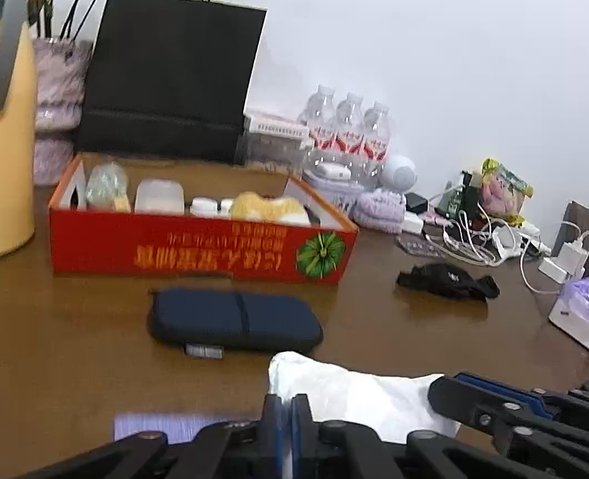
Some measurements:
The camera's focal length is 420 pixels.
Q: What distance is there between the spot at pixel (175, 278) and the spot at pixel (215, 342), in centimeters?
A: About 11.9 cm apart.
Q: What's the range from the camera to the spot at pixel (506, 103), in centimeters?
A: Around 89.2 cm.
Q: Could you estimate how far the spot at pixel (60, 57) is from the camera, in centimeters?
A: 50.1 cm or so.
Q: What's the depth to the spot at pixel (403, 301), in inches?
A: Roughly 19.2 in from the viewpoint.
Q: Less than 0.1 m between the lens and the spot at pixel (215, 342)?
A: no
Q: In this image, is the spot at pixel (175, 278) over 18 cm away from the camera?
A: yes
